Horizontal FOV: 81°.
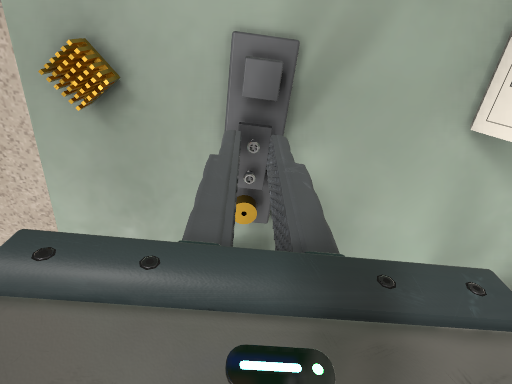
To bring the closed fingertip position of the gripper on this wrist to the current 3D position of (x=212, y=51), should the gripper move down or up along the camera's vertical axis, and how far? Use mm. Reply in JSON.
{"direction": "up", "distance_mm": 64}

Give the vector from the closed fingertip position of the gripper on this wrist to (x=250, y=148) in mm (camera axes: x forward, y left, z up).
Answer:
(6, 3, 1)

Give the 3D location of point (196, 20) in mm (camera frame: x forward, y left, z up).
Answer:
(190, 38, 108)

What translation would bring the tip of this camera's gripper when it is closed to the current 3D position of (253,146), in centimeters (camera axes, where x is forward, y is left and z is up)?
(0.8, 0.1, 0.3)

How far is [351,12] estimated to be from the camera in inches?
7.45

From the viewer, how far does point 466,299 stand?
74mm

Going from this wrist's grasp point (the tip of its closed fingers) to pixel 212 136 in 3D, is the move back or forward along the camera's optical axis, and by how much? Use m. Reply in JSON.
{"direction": "forward", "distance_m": 0.022}

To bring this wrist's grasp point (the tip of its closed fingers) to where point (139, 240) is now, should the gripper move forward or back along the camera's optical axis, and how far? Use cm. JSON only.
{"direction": "back", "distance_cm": 12.8}

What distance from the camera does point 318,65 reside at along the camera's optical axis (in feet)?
0.67

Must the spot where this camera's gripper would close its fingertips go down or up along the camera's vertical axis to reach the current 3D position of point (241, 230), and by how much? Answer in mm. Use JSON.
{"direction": "down", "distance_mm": 64}

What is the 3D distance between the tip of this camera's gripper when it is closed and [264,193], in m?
0.05

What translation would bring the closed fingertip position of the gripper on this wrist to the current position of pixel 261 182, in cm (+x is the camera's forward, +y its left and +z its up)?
(2.9, -0.5, -2.2)

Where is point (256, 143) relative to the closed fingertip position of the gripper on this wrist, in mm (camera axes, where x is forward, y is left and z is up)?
(4, -2, 4)

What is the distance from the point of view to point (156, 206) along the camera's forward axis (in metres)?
0.26

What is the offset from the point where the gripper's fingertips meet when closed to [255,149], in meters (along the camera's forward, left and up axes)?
(0.006, -0.001, 0.001)

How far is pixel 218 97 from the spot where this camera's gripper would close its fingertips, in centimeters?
4.6

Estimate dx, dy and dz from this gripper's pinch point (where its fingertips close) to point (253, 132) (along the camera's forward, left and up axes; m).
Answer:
(0.009, 0.001, 0.013)
